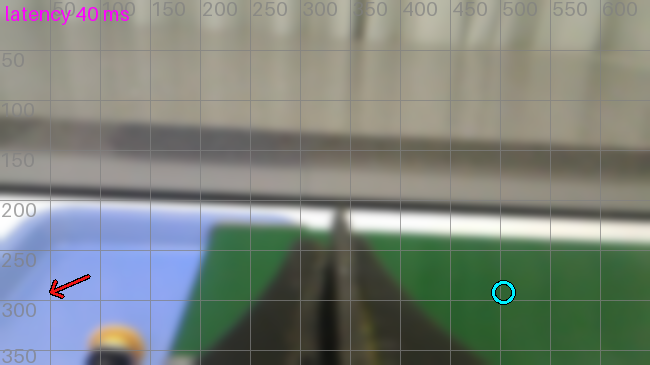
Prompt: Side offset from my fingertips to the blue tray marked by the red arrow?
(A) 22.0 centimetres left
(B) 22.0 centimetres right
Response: (A) 22.0 centimetres left

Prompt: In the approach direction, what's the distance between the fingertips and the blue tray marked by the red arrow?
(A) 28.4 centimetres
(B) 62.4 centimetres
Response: (A) 28.4 centimetres

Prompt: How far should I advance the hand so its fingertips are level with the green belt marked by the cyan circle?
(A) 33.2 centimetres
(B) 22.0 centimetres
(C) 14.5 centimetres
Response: (B) 22.0 centimetres

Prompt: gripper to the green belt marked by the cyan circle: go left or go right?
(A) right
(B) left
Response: (A) right

